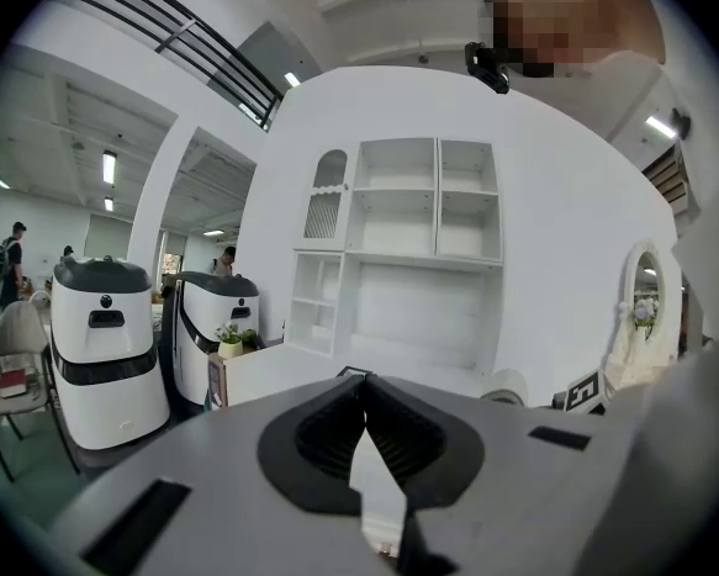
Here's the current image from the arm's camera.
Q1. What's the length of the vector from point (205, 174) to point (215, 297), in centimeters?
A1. About 247.8 cm

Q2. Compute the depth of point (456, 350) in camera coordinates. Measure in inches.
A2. About 34.9 in

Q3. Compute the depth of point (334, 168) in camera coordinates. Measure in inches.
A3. About 35.0 in

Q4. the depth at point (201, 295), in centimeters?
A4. About 91.7 cm

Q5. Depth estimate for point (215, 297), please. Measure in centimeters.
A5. About 95.2 cm

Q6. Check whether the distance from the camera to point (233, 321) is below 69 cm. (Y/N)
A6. N

